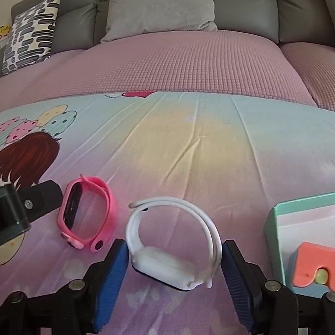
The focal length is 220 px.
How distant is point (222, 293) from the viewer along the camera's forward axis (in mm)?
118

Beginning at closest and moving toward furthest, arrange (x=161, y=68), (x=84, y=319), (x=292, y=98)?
(x=84, y=319)
(x=292, y=98)
(x=161, y=68)

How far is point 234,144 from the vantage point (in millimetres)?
204

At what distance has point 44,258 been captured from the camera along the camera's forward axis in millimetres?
150

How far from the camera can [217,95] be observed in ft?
0.920

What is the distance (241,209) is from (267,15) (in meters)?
0.823

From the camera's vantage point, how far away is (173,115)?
0.250 metres

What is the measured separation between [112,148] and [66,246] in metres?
0.113

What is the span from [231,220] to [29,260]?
0.176 metres

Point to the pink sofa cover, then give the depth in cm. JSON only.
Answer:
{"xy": [186, 62], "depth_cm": 38.9}

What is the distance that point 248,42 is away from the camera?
0.515 m

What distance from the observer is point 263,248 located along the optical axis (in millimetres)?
133

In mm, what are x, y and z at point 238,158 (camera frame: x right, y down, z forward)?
(65, -9, 192)

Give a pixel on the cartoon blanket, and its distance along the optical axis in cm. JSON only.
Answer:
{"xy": [203, 157], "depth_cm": 19.9}

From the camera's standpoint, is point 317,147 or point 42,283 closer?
point 42,283

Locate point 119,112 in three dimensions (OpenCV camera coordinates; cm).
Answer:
(-6.3, -7.3, 27.5)

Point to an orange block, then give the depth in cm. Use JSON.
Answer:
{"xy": [333, 267], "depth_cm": 9.2}

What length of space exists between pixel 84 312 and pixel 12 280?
0.467 ft

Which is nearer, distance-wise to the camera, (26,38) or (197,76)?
(197,76)

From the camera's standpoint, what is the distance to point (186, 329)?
0.346 feet
